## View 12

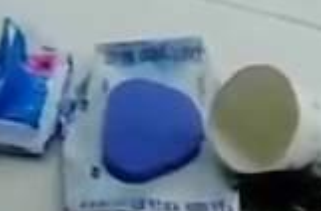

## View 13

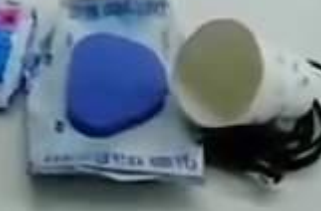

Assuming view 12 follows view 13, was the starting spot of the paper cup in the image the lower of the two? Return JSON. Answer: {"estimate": "no"}
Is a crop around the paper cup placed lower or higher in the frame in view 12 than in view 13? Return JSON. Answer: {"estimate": "lower"}
